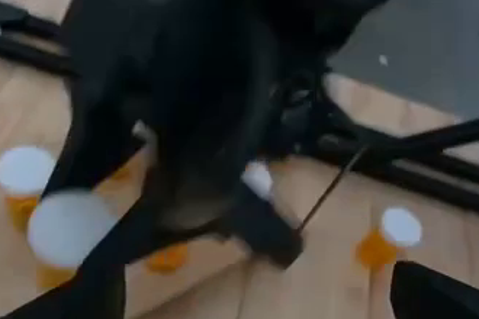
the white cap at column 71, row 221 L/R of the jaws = Left.
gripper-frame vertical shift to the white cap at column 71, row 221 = Down by 4.0 centimeters.
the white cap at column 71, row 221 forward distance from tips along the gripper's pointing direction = 13.9 centimeters.
